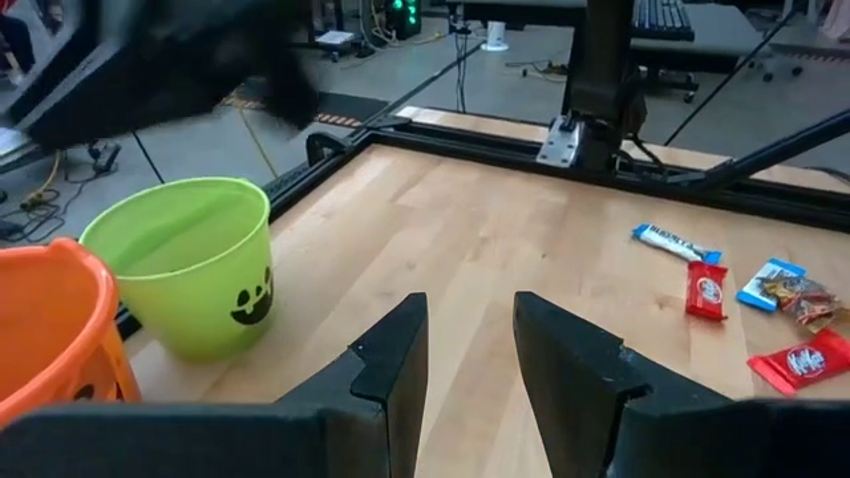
gripper tip distance to the green bucket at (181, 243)	0.40 metres.
